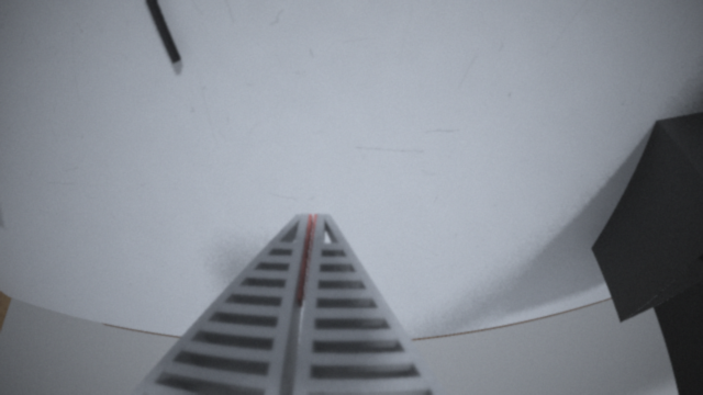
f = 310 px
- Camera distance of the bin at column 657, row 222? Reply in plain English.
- Along the camera's viewing axis, the bin at column 657, row 222 is 133 millimetres out.
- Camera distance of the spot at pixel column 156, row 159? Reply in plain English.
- Along the camera's viewing axis, the spot at pixel column 156, row 159 is 136 millimetres out.
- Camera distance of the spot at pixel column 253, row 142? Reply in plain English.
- Along the camera's viewing axis, the spot at pixel column 253, row 142 is 133 millimetres out.
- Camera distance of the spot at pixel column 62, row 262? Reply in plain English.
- Along the camera's viewing axis, the spot at pixel column 62, row 262 is 228 millimetres out.
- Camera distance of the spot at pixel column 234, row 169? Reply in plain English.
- Along the camera's viewing axis, the spot at pixel column 234, row 169 is 145 millimetres out.
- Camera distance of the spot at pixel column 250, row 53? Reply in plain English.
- Along the camera's viewing axis, the spot at pixel column 250, row 53 is 101 millimetres out.
